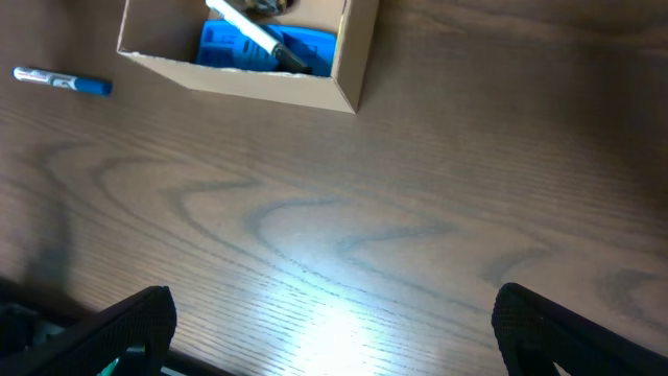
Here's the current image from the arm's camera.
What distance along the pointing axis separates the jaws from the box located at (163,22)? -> 28.0cm
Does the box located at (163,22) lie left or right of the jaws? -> left
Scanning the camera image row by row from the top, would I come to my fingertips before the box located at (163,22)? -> no
